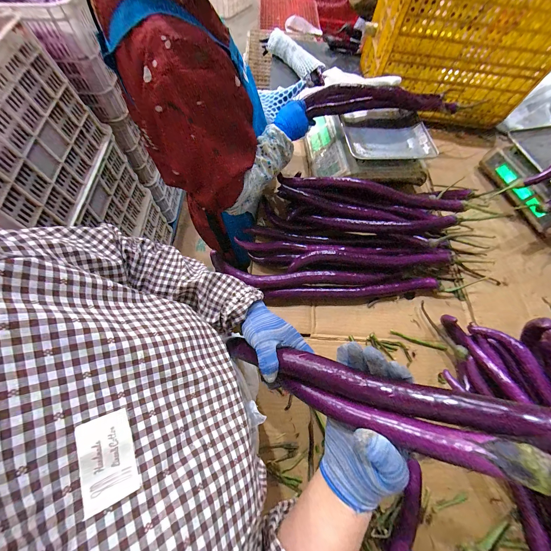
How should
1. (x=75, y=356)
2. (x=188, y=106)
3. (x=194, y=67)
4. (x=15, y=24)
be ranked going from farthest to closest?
(x=15, y=24)
(x=188, y=106)
(x=194, y=67)
(x=75, y=356)

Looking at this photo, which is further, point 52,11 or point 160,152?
point 52,11

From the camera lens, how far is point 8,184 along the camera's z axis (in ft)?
1.76

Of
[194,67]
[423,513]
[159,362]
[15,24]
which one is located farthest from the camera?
[15,24]

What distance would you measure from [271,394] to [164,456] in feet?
1.05

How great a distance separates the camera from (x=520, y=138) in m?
0.72

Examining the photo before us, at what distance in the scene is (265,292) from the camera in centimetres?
52.4

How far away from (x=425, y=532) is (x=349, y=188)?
694mm

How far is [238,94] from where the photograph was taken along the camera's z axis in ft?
1.28

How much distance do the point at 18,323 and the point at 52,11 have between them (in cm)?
97.0

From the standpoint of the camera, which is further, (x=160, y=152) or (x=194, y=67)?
(x=160, y=152)

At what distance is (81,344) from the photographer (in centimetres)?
17.5

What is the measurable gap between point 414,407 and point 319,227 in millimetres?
458

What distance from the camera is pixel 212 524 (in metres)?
0.17

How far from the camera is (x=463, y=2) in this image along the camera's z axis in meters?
0.62

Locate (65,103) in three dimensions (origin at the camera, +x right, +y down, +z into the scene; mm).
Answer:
(-632, -517, 701)

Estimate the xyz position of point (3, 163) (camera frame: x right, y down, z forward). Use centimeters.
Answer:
(-62.3, -25.8, 53.5)

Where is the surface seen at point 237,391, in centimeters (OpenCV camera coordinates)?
(-4.0, 12.1, 24.4)

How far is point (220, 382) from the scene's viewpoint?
0.771ft

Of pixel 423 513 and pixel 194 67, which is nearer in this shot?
pixel 194 67

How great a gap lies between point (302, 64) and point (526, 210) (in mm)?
935

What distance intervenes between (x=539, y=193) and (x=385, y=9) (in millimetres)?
760

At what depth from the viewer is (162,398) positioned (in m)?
0.20
